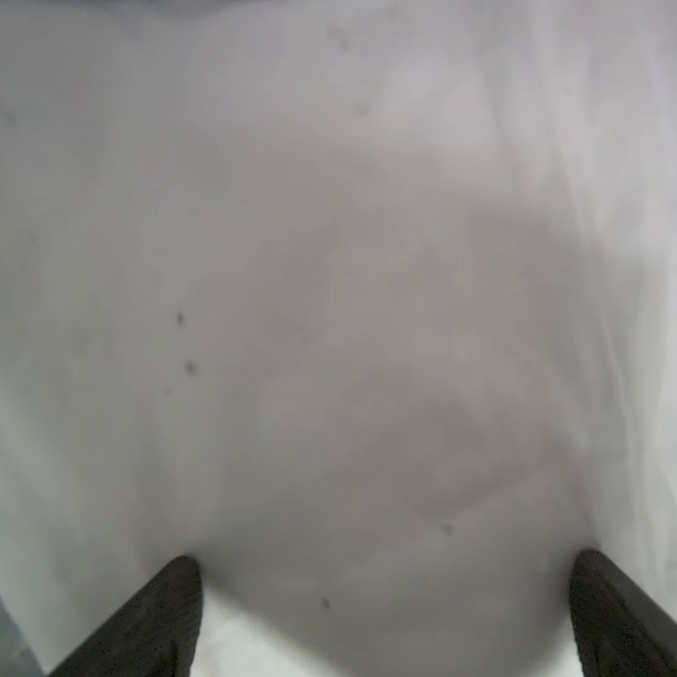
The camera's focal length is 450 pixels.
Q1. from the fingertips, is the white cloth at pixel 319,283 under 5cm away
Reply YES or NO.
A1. NO

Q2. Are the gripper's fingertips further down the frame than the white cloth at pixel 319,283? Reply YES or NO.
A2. YES

